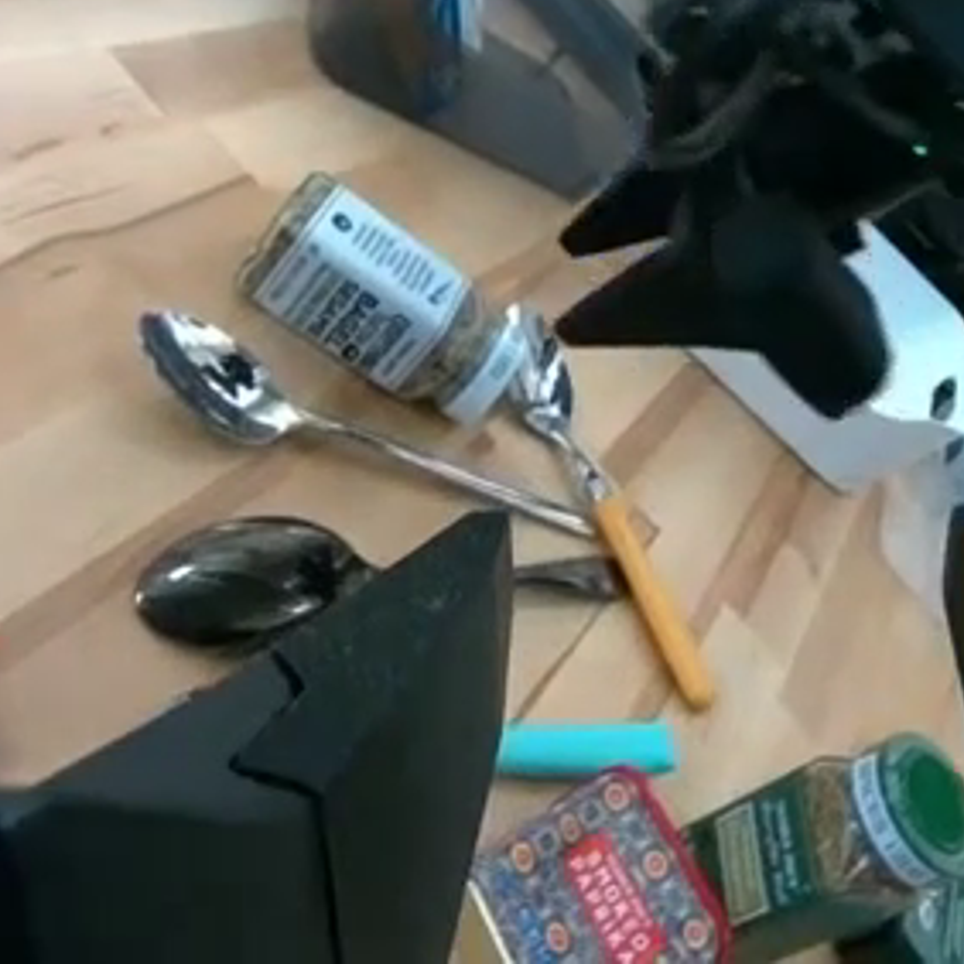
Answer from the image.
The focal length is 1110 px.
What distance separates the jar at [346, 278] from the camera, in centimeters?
approximately 40.9 cm
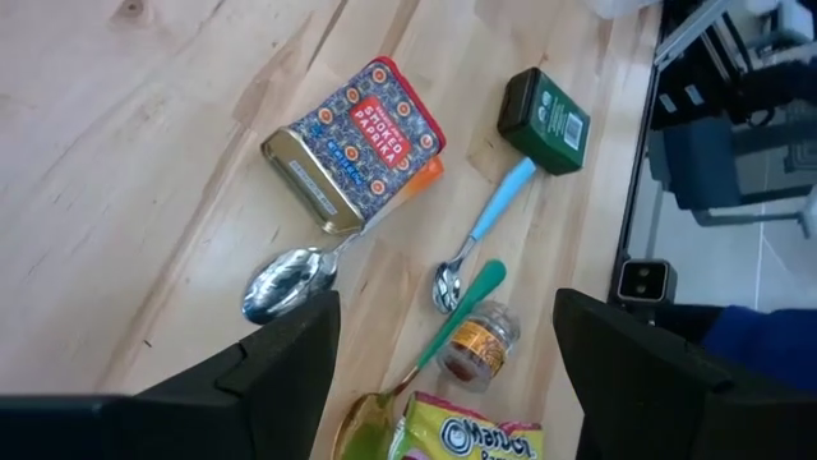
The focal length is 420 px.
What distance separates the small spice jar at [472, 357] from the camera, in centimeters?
approximately 26.5 cm
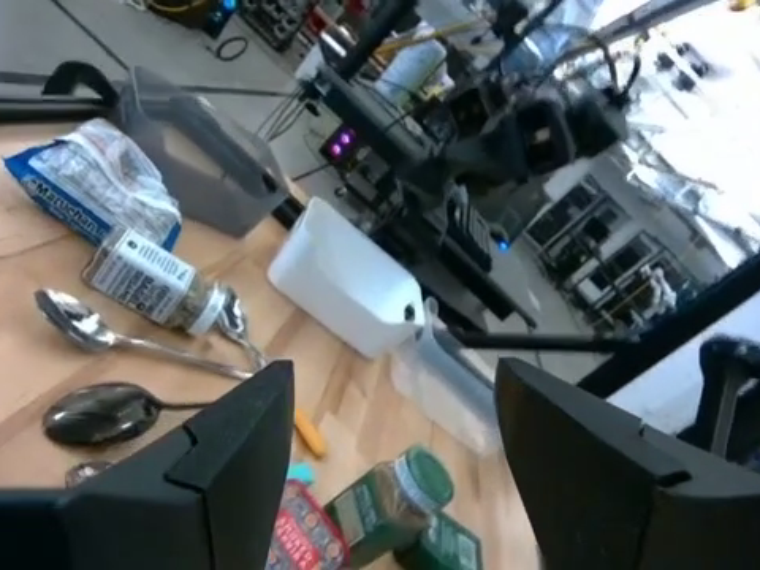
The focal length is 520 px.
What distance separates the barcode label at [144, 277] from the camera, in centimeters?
approximately 40.3 cm
